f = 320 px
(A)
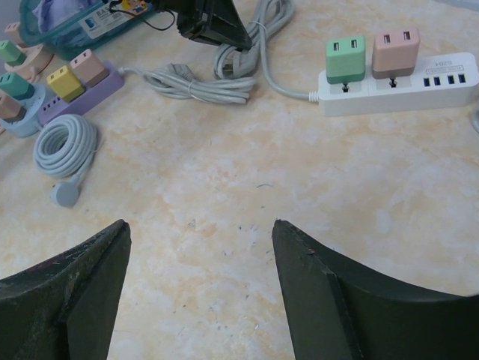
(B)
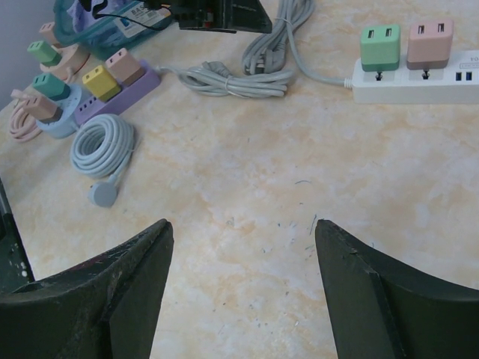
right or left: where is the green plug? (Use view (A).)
right

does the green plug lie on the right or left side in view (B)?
right

